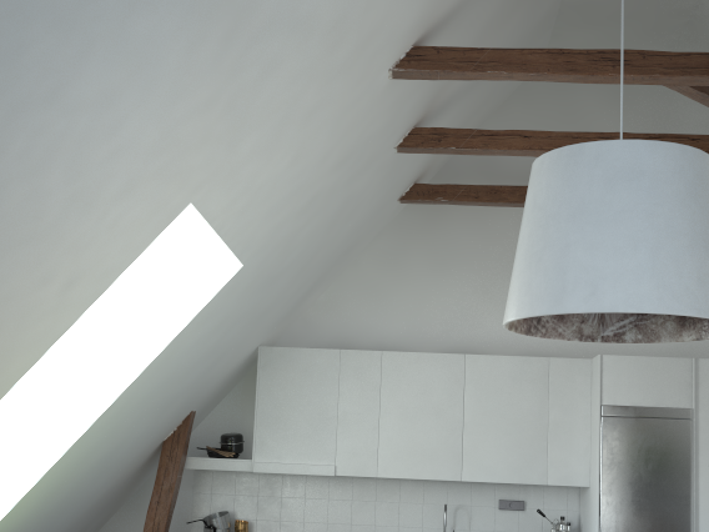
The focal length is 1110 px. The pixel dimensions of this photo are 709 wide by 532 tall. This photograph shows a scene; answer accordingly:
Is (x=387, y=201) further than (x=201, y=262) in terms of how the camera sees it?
Yes

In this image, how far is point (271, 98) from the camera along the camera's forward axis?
4553mm

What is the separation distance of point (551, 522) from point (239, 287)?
311 centimetres

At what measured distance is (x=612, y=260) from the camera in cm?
304

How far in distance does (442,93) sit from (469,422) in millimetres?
2404

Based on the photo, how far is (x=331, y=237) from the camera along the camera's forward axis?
24.1 feet

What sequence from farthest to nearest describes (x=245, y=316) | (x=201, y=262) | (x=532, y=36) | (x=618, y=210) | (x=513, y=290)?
(x=532, y=36) > (x=245, y=316) > (x=201, y=262) > (x=513, y=290) > (x=618, y=210)

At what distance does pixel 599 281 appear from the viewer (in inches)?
119

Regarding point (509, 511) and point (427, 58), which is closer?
point (427, 58)

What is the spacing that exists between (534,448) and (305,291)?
198cm

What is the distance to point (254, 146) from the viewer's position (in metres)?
4.82

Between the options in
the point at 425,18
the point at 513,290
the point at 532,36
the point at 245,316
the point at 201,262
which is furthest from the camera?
the point at 532,36

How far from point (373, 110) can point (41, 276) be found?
245cm

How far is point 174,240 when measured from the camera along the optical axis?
5492 millimetres

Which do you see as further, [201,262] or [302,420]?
[302,420]

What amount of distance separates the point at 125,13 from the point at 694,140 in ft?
15.0

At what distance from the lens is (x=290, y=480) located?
8.30 m

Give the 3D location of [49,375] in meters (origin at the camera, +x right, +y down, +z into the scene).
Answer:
(-1.67, 0.60, 6.04)

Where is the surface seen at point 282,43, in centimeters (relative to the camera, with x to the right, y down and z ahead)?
(-27, -84, 422)

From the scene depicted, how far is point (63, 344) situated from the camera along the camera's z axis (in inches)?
239

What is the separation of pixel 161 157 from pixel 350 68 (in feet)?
4.31

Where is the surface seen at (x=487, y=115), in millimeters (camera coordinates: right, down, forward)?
(1029, -1162, 8619)

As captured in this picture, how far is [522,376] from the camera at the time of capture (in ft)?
25.9
